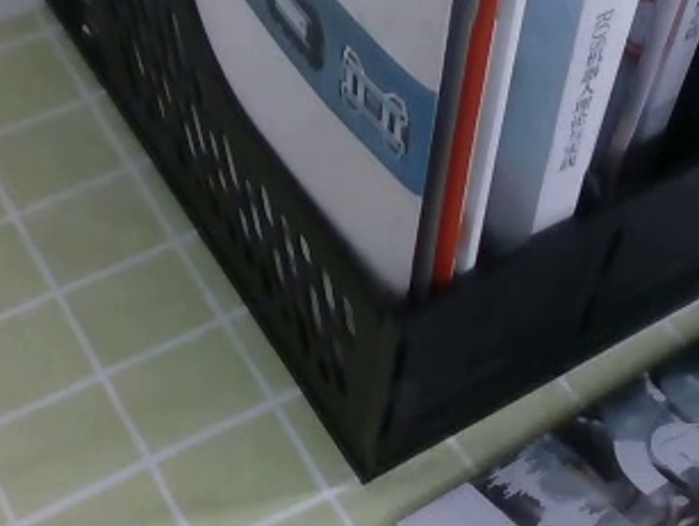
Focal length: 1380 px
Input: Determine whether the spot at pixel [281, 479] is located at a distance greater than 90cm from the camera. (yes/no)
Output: no
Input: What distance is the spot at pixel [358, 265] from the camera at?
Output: Its depth is about 42.3cm.
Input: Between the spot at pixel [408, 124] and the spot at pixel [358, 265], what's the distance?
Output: About 8.8cm.
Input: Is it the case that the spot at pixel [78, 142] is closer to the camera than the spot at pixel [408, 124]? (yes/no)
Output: no
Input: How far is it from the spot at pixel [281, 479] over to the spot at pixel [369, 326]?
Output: My estimate is 10.0cm.
